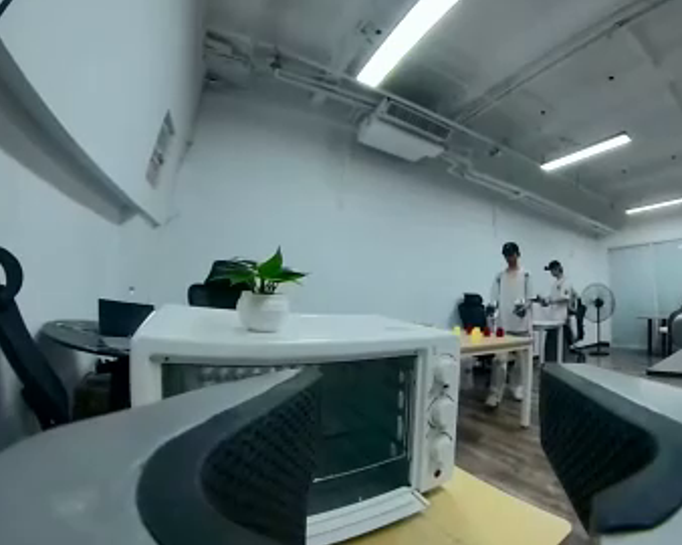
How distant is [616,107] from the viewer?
96.44 inches

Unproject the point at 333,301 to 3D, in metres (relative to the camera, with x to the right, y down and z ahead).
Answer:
(-0.081, 0.321, 3.439)

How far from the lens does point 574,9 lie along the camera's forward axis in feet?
4.583

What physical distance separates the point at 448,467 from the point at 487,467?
1589mm

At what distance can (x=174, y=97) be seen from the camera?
2129mm

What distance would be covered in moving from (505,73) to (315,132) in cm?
223.1

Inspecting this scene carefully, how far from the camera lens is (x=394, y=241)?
3670mm

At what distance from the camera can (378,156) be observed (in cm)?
360.6

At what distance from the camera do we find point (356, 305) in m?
3.517

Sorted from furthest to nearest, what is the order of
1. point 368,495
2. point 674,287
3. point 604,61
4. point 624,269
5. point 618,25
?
1. point 624,269
2. point 674,287
3. point 604,61
4. point 618,25
5. point 368,495

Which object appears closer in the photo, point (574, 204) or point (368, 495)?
point (368, 495)

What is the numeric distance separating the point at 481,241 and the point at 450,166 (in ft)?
4.123

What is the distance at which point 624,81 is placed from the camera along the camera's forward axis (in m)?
2.011

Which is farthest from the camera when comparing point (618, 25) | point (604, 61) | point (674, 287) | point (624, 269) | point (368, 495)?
point (624, 269)

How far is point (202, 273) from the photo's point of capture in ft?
9.873

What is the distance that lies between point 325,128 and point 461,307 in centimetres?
285.1

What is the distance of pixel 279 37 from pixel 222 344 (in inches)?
121.26

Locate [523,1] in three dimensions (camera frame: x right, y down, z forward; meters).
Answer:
(1.316, -2.161, 1.524)

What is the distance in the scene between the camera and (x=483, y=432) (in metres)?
2.042

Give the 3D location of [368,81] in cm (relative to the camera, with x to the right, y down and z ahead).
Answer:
(15.5, -158.0, 225.1)

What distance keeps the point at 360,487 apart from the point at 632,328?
6966mm

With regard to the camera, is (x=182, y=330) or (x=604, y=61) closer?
(x=182, y=330)

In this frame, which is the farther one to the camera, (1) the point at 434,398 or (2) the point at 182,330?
(1) the point at 434,398
